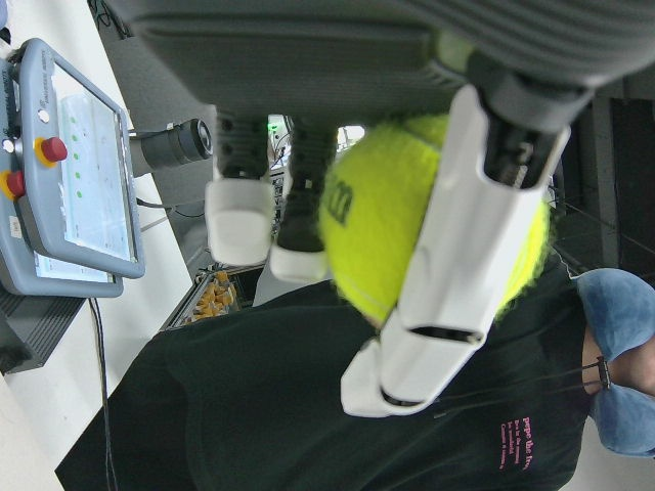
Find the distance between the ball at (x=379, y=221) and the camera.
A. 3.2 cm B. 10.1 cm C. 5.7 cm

B

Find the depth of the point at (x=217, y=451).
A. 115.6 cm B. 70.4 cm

B

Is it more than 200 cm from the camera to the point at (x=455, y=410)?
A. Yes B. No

B

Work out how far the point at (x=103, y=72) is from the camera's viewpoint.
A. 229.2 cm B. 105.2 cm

B

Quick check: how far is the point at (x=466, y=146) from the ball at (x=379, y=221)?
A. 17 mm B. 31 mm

B

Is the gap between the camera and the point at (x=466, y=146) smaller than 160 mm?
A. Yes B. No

A

